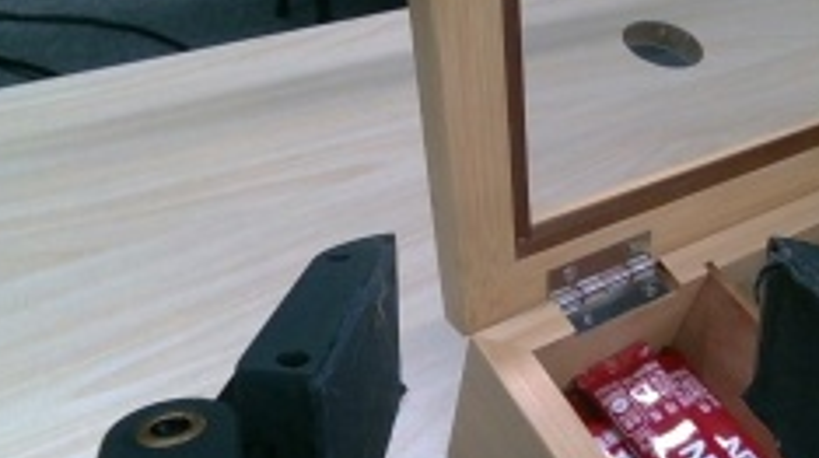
1. At what distance from the camera does the hinge at (614, 281) appear?
Roughly 225 millimetres.
2. the hinge at (614, 281), width
Something like 18 millimetres.
3. If I drew a straight line from the hinge at (614, 281) to the lid at (659, 92), how long would it be?
Estimated: 57 millimetres.
4. Can you tell how far the lid at (659, 92) is from the camera?
Around 222 millimetres.
